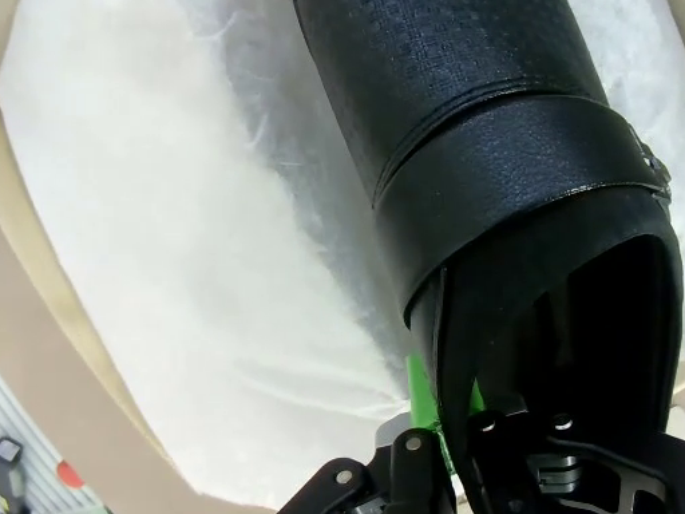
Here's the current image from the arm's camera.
Relative to the camera, the shoe at 463,95 sits at a depth of 9.4 cm.
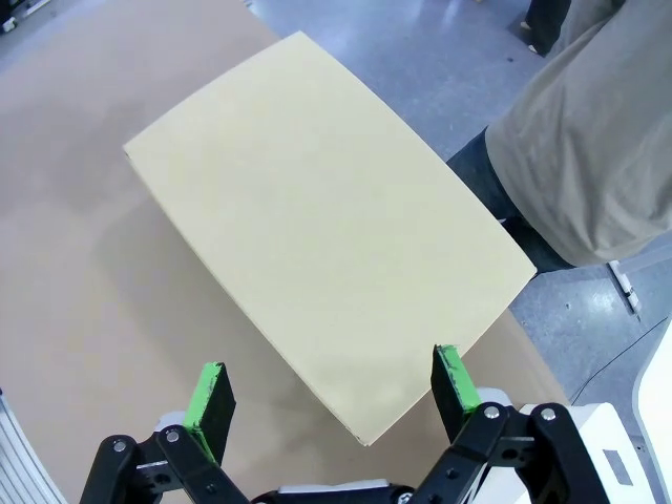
Relative to the camera, the plain lid at 326,242 sits at a depth of 29.7 cm.
